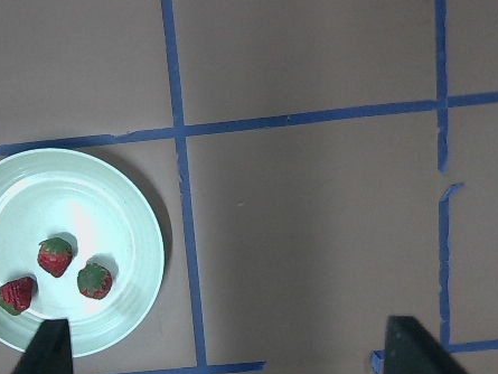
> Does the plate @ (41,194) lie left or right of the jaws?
Left
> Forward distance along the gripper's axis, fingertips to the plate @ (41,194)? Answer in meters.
About 0.333 meters
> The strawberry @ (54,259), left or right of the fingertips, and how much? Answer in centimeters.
Left 14.0 centimeters
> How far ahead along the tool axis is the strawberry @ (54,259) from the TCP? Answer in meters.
About 0.299 meters
